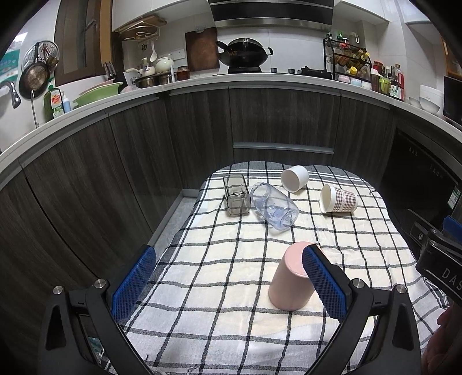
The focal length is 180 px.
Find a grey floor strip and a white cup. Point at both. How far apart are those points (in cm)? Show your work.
Grey floor strip: pixel (170, 222), depth ≈ 110.7 cm
White cup: pixel (295, 177), depth ≈ 45.6 cm
Difference across the image ≈ 60.4 cm
Depth difference = 110.7 - 45.6 = 65.1 cm
Distance = √(difference across the image² + depth difference²) = √(60.4² + 65.1²) = 88.8 cm
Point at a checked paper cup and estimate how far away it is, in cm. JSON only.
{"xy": [338, 199], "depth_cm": 36.8}
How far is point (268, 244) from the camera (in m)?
0.352
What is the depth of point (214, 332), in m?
0.205
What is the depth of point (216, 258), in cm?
33.3
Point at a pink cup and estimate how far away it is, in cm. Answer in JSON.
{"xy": [290, 278], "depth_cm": 18.9}
